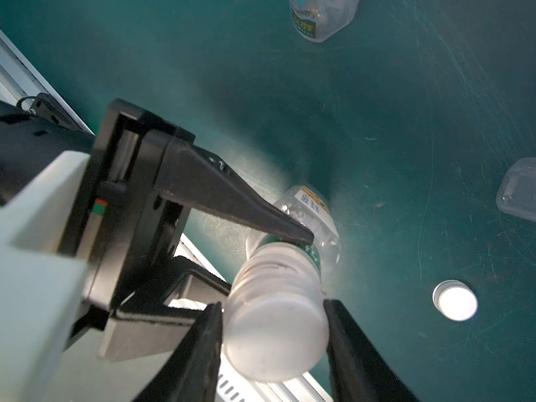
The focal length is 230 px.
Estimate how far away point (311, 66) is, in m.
0.268
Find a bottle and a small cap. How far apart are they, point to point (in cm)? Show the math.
Bottle: at (321, 17), depth ≈ 22.4 cm
Small cap: at (455, 299), depth ≈ 25.8 cm
Offset across the image ≈ 32.1 cm
Depth offset = 25.8 - 22.4 = 3.4 cm
Straight-line distance = √(offset across the image² + depth offset²) = √(32.1² + 3.4²) = 32.3 cm
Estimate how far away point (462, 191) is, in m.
0.252
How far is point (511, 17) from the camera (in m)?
0.228
